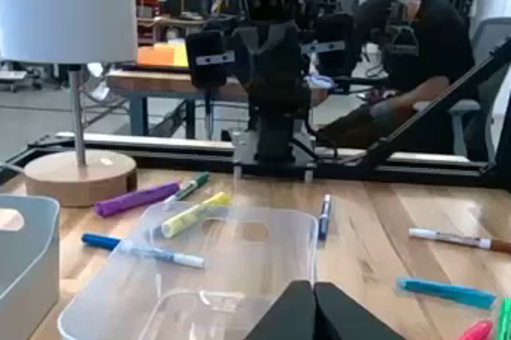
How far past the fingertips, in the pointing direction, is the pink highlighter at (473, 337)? 0.233 m
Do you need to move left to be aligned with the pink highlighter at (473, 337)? no
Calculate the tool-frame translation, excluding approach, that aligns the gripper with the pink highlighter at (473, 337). right by 0.145 m, down by 0.159 m
